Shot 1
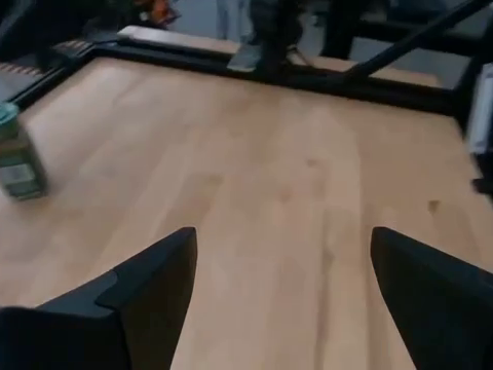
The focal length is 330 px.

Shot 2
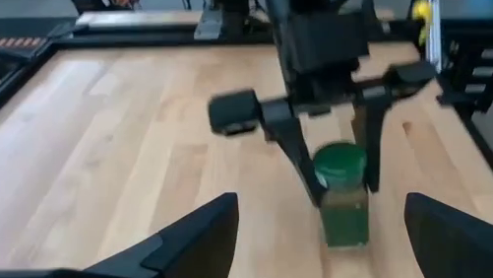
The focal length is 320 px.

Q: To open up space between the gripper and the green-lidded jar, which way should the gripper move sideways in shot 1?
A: right
